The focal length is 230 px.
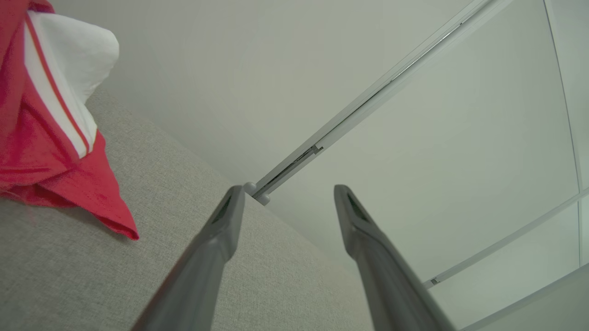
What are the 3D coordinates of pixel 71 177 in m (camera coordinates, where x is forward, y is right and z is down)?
(0.174, -0.180, 0.001)

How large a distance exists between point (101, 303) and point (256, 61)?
1.976 ft

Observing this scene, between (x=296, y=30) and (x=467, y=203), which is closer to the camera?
(x=296, y=30)

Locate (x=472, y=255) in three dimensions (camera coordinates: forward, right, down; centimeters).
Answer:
(111.6, 90.1, 40.3)

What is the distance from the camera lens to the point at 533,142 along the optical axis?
83.5 cm

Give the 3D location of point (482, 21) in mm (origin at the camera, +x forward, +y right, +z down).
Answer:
(602, 528, -440)

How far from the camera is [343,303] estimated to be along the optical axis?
464 millimetres

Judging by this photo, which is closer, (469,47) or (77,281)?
(77,281)

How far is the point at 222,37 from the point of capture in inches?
22.26

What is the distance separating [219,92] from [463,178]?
94.5cm

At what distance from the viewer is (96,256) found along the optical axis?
17.4cm

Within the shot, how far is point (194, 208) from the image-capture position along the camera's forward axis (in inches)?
11.83

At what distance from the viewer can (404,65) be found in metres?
0.653

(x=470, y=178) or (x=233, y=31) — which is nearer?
(x=233, y=31)

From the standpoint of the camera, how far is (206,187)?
13.96 inches

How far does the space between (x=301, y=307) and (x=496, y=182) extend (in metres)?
1.020

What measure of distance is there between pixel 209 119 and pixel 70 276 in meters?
0.572

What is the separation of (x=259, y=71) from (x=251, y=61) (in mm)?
32

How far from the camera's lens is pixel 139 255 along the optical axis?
7.93 inches

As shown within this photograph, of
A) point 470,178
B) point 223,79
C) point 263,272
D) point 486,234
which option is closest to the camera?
point 263,272

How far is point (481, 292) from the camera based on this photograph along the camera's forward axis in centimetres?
120.7

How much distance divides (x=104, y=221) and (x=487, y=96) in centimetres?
100.8

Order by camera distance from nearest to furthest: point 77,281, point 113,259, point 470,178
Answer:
point 77,281 < point 113,259 < point 470,178
